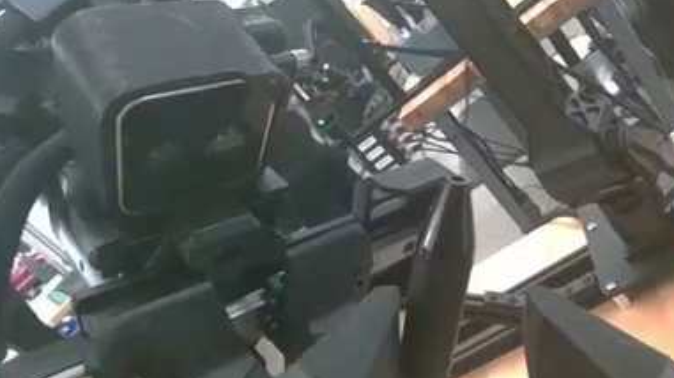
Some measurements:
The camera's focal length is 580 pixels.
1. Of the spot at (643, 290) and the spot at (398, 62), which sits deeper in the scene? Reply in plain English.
I think the spot at (398, 62).
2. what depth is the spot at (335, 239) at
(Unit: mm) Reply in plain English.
The spot at (335, 239) sits about 170 millimeters away.
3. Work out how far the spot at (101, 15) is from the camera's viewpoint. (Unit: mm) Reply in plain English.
Its depth is about 158 millimeters.
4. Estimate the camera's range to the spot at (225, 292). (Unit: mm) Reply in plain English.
Close to 171 millimeters.
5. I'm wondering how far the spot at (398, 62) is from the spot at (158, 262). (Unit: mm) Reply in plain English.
roughly 2013 millimeters
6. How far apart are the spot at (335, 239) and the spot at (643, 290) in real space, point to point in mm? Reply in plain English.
422 millimeters
